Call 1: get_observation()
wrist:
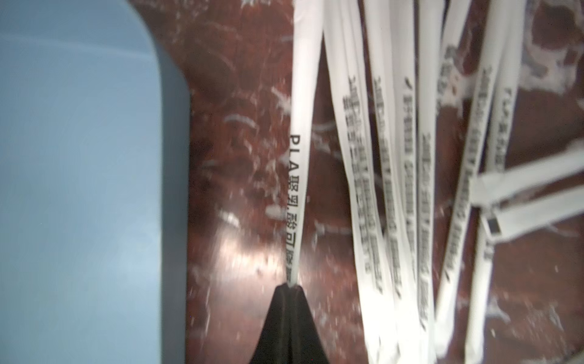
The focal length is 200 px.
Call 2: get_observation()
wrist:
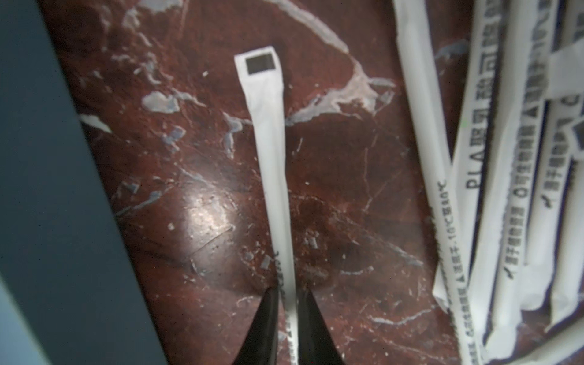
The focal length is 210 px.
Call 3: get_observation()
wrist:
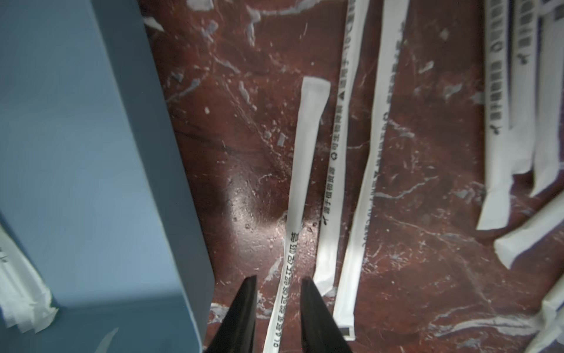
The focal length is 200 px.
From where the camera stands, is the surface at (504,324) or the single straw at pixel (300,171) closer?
single straw at pixel (300,171)
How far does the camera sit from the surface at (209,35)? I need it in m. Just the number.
0.103
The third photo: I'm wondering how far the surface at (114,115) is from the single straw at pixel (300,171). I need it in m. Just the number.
0.110
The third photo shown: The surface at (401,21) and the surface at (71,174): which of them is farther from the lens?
surface at (71,174)
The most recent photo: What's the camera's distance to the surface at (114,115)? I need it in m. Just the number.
0.111
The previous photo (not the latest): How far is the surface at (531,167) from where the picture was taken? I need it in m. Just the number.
0.084
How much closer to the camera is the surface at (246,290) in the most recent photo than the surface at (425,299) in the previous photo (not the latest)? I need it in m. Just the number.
0.026
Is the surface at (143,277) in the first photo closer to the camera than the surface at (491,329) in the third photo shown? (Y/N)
Y
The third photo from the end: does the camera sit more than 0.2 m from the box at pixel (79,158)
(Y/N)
N
